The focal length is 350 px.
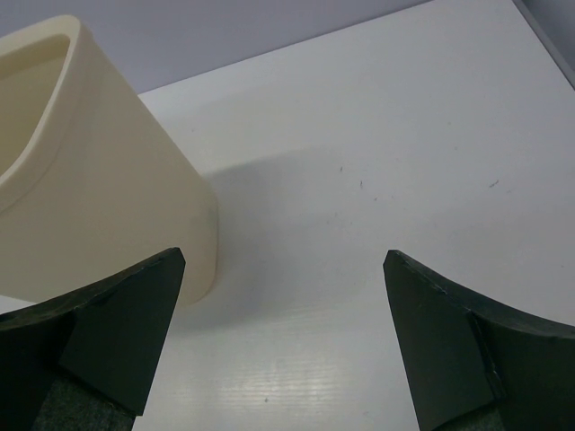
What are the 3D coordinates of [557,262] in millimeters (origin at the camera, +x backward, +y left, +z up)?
(-332, -250, -47)

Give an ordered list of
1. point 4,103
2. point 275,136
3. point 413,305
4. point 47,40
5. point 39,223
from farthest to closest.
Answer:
point 275,136, point 4,103, point 47,40, point 39,223, point 413,305

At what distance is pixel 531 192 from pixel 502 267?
9.2 cm

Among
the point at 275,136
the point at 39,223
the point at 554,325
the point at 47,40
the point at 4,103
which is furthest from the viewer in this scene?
the point at 275,136

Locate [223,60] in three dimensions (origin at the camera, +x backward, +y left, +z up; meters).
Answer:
(-0.648, 0.134, 0.281)

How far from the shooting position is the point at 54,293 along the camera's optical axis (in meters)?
0.320

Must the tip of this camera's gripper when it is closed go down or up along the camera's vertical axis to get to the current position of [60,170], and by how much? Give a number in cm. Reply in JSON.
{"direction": "up", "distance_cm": 4.8}

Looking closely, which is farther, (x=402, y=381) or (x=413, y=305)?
(x=402, y=381)

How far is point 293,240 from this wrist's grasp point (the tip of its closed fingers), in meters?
0.282

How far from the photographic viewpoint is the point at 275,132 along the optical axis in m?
0.526

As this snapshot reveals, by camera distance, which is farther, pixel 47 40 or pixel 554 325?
pixel 47 40

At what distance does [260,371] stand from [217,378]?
5.0cm

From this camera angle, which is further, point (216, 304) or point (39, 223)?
point (216, 304)

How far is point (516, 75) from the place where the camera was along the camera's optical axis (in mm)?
449

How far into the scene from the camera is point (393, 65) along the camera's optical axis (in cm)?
52.2

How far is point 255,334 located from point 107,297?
313 millimetres

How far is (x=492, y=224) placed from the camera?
36.8 cm

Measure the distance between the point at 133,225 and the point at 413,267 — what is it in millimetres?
259

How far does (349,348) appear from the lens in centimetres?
35.1

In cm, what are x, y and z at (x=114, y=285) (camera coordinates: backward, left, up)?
(-10.1, 5.2, -2.1)

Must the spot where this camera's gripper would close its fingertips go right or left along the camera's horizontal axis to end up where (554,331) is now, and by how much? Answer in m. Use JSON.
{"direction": "right", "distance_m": 0.054}

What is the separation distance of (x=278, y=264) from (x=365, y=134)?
8.29 inches

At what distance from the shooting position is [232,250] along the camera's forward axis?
0.449 meters

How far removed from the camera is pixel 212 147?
550 millimetres

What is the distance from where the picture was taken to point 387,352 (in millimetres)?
339

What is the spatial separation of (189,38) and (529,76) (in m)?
0.525

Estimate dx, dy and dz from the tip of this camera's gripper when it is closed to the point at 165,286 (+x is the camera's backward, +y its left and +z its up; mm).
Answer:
(16, 43, -9)
